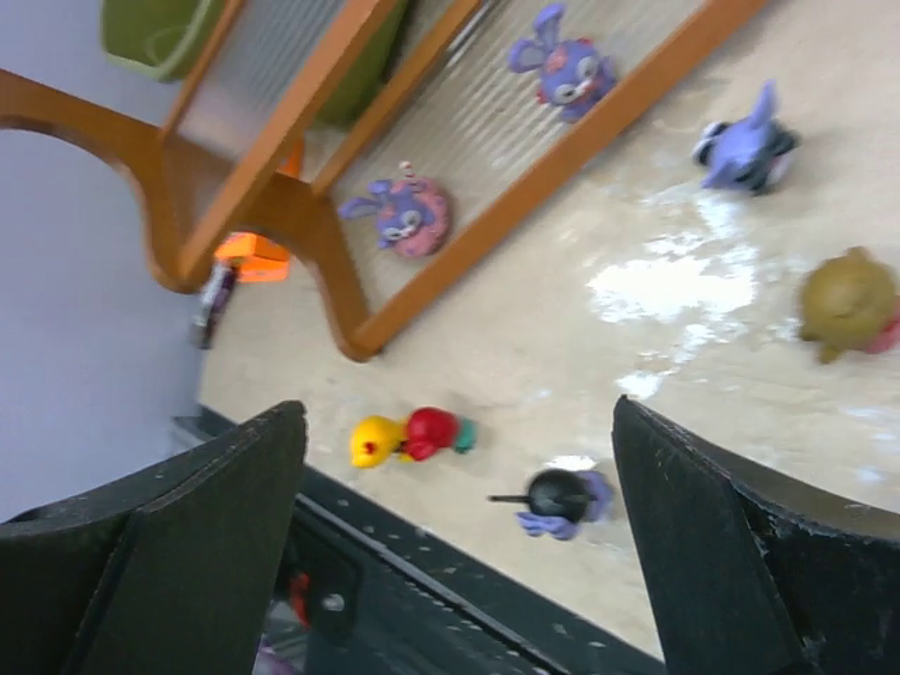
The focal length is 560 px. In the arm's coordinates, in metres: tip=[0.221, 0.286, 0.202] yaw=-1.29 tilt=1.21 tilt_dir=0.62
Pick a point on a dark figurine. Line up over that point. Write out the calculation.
Dark figurine: at (564, 499)
Spot straight below the gripper: (698, 434)
Gap right in the picture ≈ -0.057 m
Gap up in the picture ≈ -0.034 m
Picture right, in the arm's axes = (cos(yaw), sin(yaw)) = (cos(-1.29), sin(-1.29)) = (0.277, -0.961)
Picture up, in the arm's axes = (-sin(yaw), cos(yaw)) = (0.961, 0.277)
Move = gap right × picture right + gap up × picture up = -0.057 × (0.277, -0.961) + (-0.034) × (0.961, 0.277) = (-0.048, 0.045) m
New position = tip + move = (0.221, 0.286) + (-0.048, 0.045) = (0.173, 0.331) m
Distance to move = √((-0.048)² + 0.045²) = 0.066 m
Lined up already (within 0.02 m)? 0.066 ≥ 0.02, so no
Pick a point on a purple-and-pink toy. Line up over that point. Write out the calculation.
Purple-and-pink toy: at (411, 207)
Spot straight below the gripper: (698, 434)
Gap right in the picture ≈ -0.161 m
Gap up in the picture ≈ 0.159 m
Picture right, in the arm's axes = (cos(yaw), sin(yaw)) = (cos(-1.29), sin(-1.29)) = (0.277, -0.961)
Picture up, in the arm's axes = (-sin(yaw), cos(yaw)) = (0.961, 0.277)
Move = gap right × picture right + gap up × picture up = -0.161 × (0.277, -0.961) + 0.159 × (0.961, 0.277) = (0.108, 0.199) m
New position = tip + move = (0.221, 0.286) + (0.108, 0.199) = (0.329, 0.485) m
Distance to move = √(0.108² + 0.199²) = 0.226 m
Lined up already (within 0.02 m)? 0.226 ≥ 0.02, so no
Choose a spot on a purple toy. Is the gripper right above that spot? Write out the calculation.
Purple toy: at (577, 76)
Spot straight below the gripper: (698, 434)
Gap right in the picture ≈ -0.030 m
Gap up in the picture ≈ 0.197 m
Picture right, in the arm's axes = (cos(yaw), sin(yaw)) = (cos(-1.29), sin(-1.29)) = (0.277, -0.961)
Picture up, in the arm's axes = (-sin(yaw), cos(yaw)) = (0.961, 0.277)
Move = gap right × picture right + gap up × picture up = -0.030 × (0.277, -0.961) + 0.197 × (0.961, 0.277) = (0.181, 0.083) m
New position = tip + move = (0.221, 0.286) + (0.181, 0.083) = (0.402, 0.369) m
Distance to move = √(0.181² + 0.083²) = 0.199 m
Lined up (within 0.02 m)? 0.199 ≥ 0.02, so no
